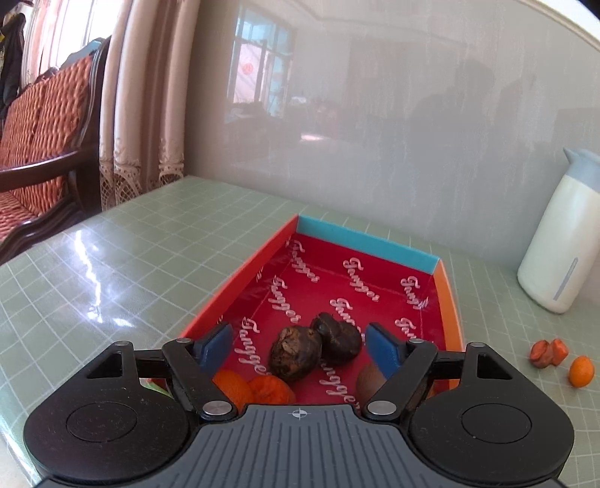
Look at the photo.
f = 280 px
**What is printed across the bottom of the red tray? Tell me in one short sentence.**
It has white cursive lettering repeated across it.

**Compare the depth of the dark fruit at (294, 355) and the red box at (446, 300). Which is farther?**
red box

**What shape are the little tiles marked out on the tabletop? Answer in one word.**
Square

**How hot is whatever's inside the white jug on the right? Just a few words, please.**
Can't tell from a photo.

